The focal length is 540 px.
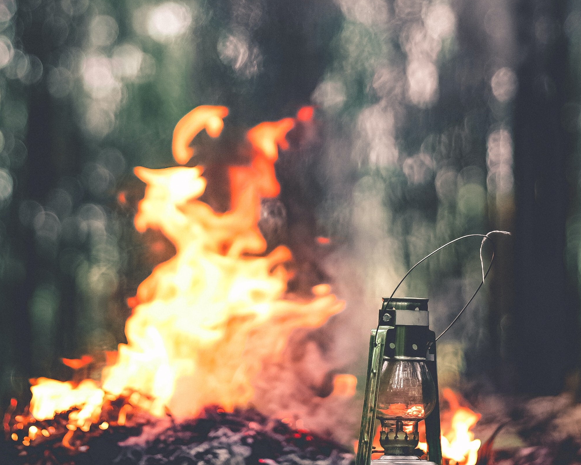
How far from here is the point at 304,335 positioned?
4.84 m

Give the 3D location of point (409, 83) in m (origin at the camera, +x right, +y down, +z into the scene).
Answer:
(1.13, -1.41, 5.11)

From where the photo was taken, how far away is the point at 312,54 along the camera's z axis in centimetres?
521

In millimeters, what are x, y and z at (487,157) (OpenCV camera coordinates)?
(1833, -696, 4990)

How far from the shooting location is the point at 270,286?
4.82m

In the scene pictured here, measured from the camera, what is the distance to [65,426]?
359 cm

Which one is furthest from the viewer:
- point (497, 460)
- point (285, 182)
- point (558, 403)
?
point (285, 182)

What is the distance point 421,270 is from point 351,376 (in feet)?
3.83

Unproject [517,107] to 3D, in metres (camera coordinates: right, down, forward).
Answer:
(2.09, -1.16, 4.96)

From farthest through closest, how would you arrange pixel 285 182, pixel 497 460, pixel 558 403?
pixel 285 182, pixel 558 403, pixel 497 460

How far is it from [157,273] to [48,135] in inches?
67.6

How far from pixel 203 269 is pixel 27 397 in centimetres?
199

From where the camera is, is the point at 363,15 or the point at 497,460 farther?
the point at 363,15

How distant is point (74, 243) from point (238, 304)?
1733 millimetres

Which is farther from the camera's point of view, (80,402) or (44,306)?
(44,306)

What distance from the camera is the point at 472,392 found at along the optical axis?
4.70m

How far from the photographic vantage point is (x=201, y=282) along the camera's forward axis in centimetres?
460

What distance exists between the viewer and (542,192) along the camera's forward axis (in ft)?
15.8

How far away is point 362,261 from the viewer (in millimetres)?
4960

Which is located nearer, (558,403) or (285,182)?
(558,403)

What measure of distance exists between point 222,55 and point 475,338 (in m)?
3.56

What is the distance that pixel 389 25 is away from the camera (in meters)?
5.19

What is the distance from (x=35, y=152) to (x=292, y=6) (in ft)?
9.30
